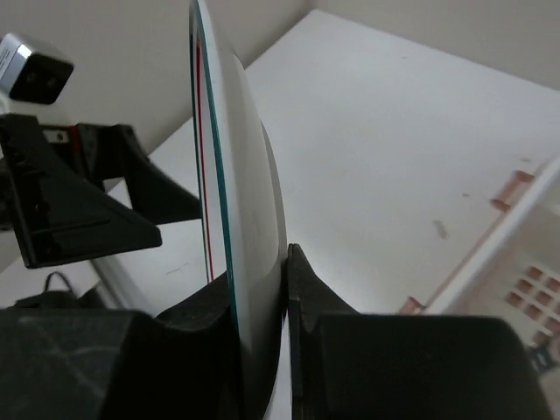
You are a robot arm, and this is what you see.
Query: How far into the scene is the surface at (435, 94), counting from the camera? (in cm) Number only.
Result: 59.9
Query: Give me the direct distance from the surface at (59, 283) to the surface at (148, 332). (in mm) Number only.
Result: 715
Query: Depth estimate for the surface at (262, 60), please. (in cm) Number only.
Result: 77.2
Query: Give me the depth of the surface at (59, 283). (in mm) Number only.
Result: 618
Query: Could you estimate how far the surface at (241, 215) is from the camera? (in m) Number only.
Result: 0.088
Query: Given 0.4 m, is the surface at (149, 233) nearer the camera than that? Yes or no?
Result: Yes.
